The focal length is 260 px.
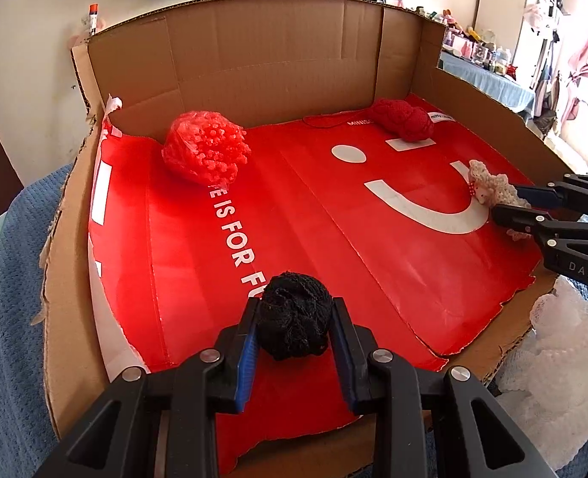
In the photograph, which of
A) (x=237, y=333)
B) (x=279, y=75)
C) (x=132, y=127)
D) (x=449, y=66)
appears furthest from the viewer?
(x=449, y=66)

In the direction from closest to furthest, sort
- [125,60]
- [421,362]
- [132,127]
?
[421,362]
[125,60]
[132,127]

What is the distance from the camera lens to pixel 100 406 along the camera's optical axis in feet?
0.146

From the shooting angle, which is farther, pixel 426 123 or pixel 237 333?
pixel 426 123

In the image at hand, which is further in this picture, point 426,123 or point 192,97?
point 426,123

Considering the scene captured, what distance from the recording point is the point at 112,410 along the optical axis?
46 millimetres

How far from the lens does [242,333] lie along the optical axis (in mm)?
85

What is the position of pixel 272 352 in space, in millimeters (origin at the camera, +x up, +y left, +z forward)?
(-45, 8, 98)

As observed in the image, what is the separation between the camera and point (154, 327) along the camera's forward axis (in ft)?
0.345

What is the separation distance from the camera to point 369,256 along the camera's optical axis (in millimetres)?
151

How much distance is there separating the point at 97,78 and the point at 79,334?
196mm

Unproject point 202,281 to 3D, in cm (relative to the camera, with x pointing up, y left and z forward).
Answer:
(-2.4, 5.0, 13.8)

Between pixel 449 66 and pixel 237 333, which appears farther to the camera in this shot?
pixel 449 66

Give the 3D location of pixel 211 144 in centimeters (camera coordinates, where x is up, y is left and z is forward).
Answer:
(6.3, 5.5, 16.1)

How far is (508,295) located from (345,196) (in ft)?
0.447

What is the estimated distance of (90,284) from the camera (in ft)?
0.311

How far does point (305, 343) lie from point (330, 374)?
28 mm

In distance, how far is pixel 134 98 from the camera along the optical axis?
0.169 meters

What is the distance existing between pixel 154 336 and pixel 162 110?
18.8cm

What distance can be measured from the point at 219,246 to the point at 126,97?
15.7 centimetres

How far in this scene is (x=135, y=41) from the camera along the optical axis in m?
0.133

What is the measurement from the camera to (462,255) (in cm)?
15.4

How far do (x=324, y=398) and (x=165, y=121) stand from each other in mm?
239
